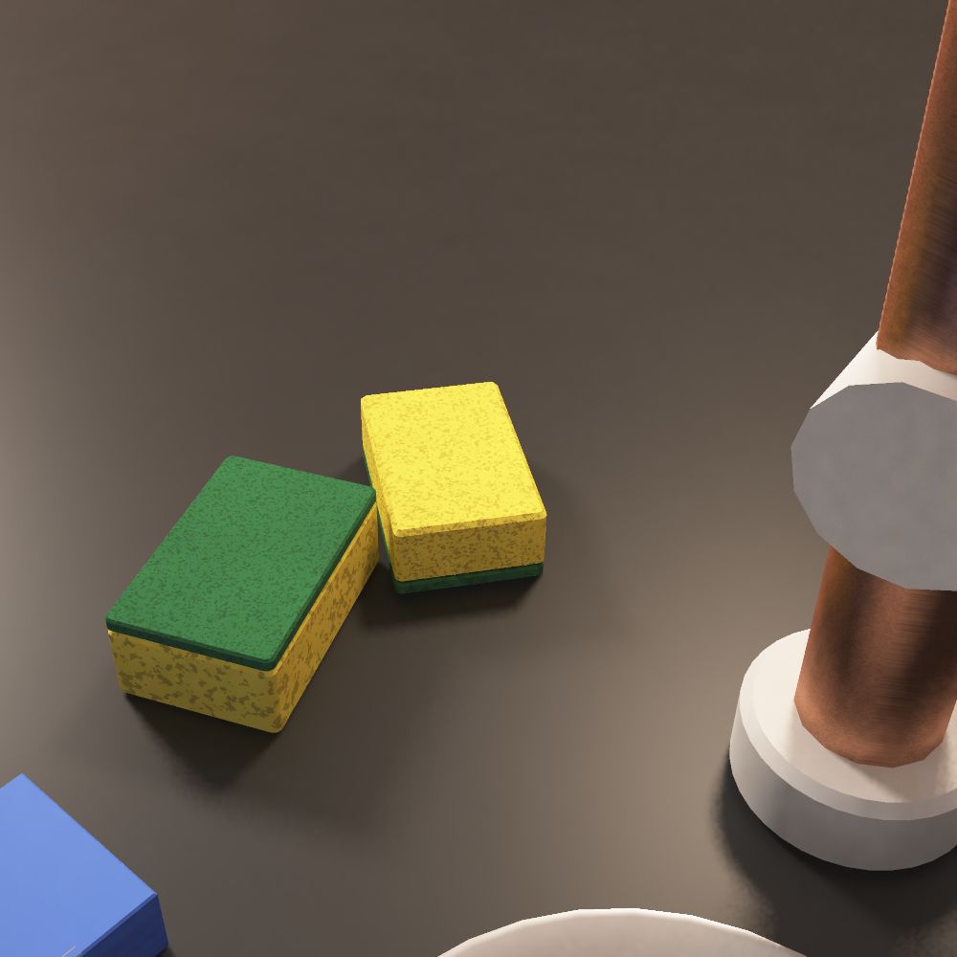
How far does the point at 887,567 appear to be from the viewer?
394 mm

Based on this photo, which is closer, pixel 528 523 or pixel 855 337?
pixel 528 523

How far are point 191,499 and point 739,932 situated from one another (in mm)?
308

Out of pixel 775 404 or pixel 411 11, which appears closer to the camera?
pixel 775 404

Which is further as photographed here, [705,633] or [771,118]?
[771,118]

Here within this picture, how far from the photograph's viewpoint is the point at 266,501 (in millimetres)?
550

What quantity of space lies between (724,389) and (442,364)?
14.1cm

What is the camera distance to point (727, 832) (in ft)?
1.571

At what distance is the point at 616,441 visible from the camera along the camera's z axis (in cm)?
65.0

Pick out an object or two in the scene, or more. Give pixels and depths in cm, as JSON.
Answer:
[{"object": "sponge", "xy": [452, 488], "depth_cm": 56.7}]

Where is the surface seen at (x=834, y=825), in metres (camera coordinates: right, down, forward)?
(0.117, 0.114, 0.454)

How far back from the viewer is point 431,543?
55.2 centimetres

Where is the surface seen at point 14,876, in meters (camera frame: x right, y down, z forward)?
(-0.143, 0.123, 0.427)

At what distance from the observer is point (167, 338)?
71.1cm

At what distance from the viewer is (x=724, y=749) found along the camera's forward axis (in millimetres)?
507

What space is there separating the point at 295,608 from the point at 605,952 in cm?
16.5

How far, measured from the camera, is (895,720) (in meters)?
0.443

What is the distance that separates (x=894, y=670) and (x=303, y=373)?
1.165 feet
